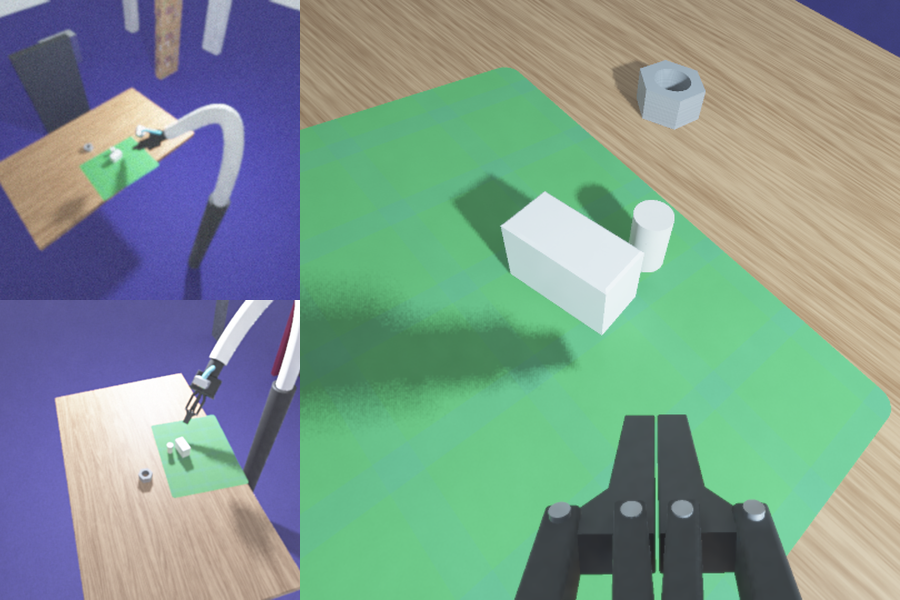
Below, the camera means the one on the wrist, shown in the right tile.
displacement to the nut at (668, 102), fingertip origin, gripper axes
In the end effector's own frame, reaching the nut at (668, 102) takes a move of 0.9 centimeters to the right, 11.6 centimeters up and 17.7 centimeters forward.
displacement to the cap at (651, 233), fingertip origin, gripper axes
In the end effector's own frame, reaching the cap at (651, 233) takes a move of 0.1 centimeters to the left, 5.0 centimeters up and 7.7 centimeters forward.
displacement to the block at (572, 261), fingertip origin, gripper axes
In the end effector's own frame, reaching the block at (572, 261) takes a move of 3.2 centimeters to the left, 4.2 centimeters up and 5.2 centimeters forward.
